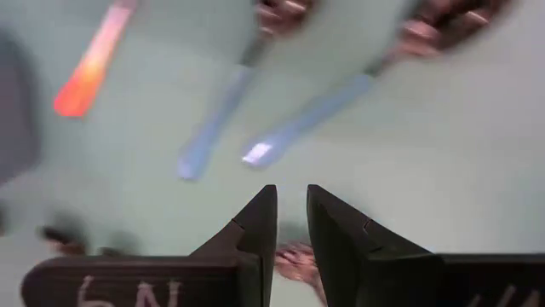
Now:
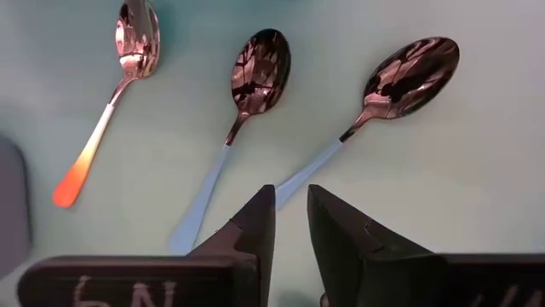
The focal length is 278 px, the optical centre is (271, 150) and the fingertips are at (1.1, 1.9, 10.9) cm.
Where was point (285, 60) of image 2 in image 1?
out of view
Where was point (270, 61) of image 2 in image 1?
out of view
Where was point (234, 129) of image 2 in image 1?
[253, 47]
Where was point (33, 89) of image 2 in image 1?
out of view
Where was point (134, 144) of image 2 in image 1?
[146, 57]
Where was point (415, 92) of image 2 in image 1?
[462, 25]
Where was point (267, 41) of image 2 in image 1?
out of view
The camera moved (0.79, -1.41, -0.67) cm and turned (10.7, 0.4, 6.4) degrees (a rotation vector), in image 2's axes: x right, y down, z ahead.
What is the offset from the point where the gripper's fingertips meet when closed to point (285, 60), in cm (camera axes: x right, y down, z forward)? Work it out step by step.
In image 1: out of view, so can't triangulate
Estimated depth: about 15.5 cm
Right of the camera = (x - centre x) * depth / focal length = (285 - 271) * 15.5 / 278 = 0.8 cm
Down from the camera = (y - centre y) * depth / focal length = (60 - 150) * 15.5 / 278 = -5.0 cm
Offset = (right, down, depth) - fingertips = (0.8, -5.0, 15.5) - (1.1, 1.9, 10.9) = (-0.3, -6.9, 4.6) cm
Between the fingers? no
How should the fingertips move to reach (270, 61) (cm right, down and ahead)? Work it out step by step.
In image 1: out of view, so can't triangulate
Estimated depth: about 15.6 cm
Right of the camera = (x - centre x) * depth / focal length = (270 - 271) * 15.6 / 278 = -0.1 cm
Down from the camera = (y - centre y) * depth / focal length = (61 - 150) * 15.6 / 278 = -5.0 cm
Offset = (right, down, depth) - fingertips = (-0.1, -5.0, 15.6) - (1.1, 1.9, 10.9) = (-1.2, -6.9, 4.7) cm
Between the fingers? no
